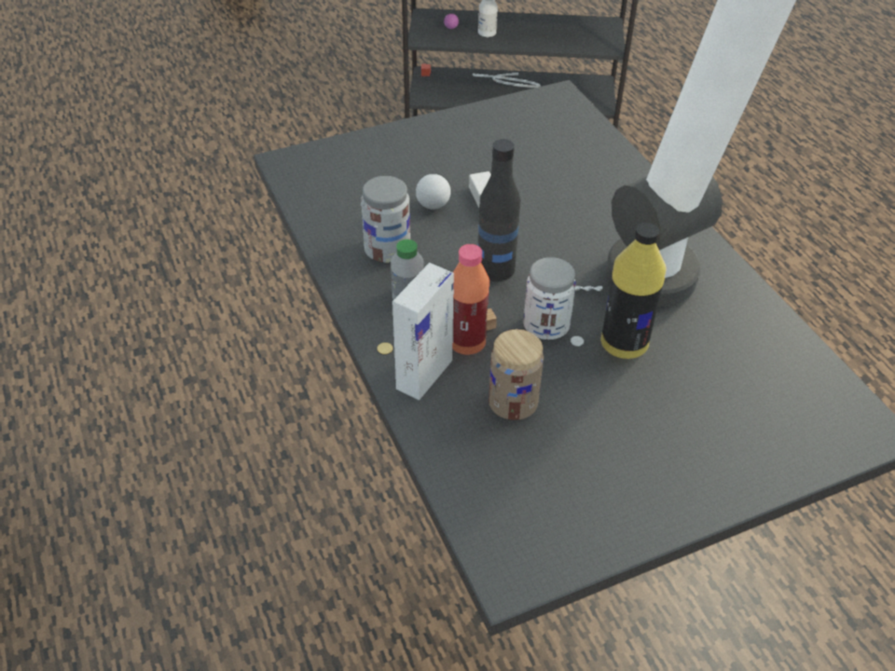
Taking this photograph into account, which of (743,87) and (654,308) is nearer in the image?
(743,87)

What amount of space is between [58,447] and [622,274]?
5.296ft

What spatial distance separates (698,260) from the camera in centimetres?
147.4

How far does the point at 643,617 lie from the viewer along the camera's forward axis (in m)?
2.037

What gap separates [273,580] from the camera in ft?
6.855

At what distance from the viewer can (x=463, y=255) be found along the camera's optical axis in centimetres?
126.8

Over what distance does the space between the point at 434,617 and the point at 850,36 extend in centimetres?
291.9

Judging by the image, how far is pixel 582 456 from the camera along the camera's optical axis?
1.255 m

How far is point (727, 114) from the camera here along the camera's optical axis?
47.19 inches

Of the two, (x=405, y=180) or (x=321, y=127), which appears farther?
(x=321, y=127)

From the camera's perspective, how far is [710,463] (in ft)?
4.098

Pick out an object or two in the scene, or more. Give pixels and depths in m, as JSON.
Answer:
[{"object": "bottle", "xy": [500, 215], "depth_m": 1.391}, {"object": "box", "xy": [423, 330], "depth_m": 1.236}]

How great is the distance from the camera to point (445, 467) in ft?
4.071

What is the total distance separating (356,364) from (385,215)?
0.231 m

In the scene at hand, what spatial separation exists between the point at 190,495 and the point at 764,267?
1717 mm

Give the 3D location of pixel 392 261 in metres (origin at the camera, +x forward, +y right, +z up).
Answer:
(1.404, -0.079, 0.108)

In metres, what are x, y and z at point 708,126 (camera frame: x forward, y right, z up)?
(1.216, 0.329, 0.264)
